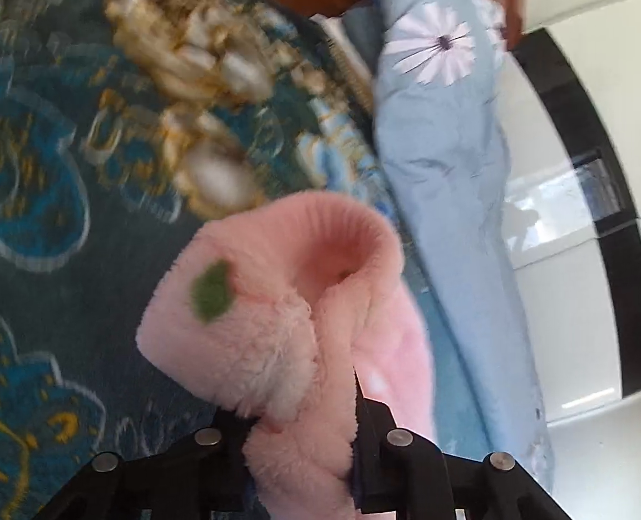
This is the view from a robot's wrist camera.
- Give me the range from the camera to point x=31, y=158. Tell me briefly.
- Point x=31, y=158 sits 110mm from the camera.
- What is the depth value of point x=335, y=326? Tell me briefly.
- From the viewpoint of this photo, point x=335, y=326 is 101mm away.
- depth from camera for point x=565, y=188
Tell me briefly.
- From where the picture was taken, point x=565, y=188 is about 1326mm away.
